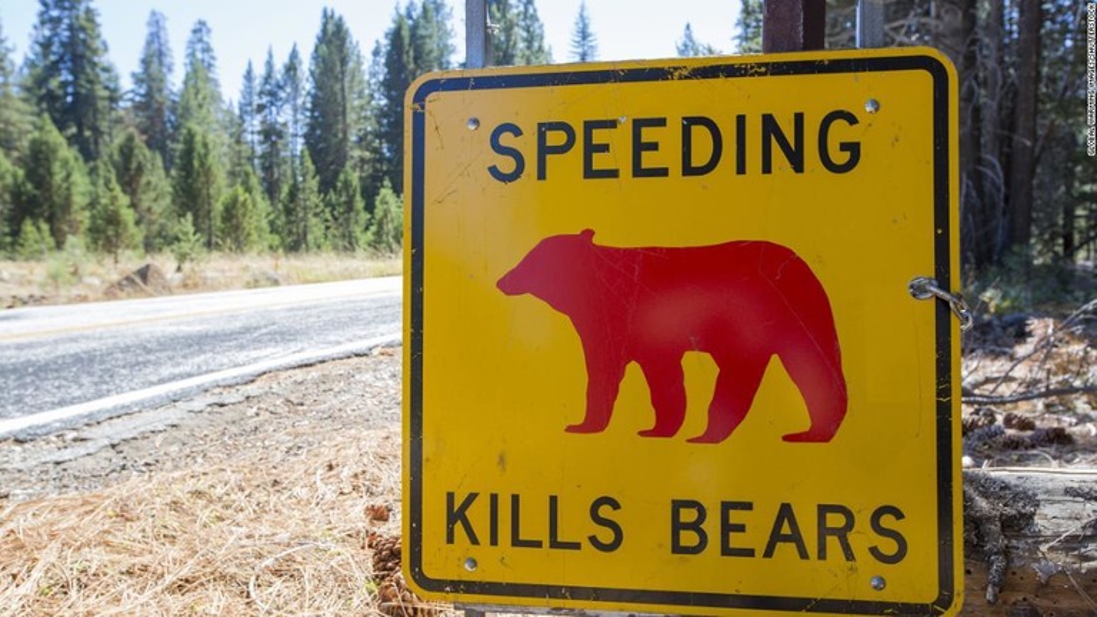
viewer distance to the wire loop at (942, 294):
116.3 cm
